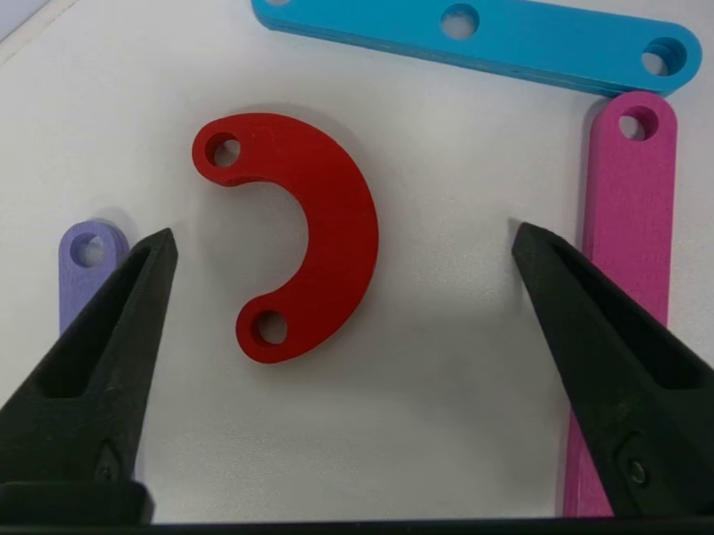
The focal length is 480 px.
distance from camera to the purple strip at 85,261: 13 cm.
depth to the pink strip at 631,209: 13 cm.
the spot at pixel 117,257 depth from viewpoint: 13 cm.
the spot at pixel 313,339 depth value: 12 cm.
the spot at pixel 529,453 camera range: 13 cm.
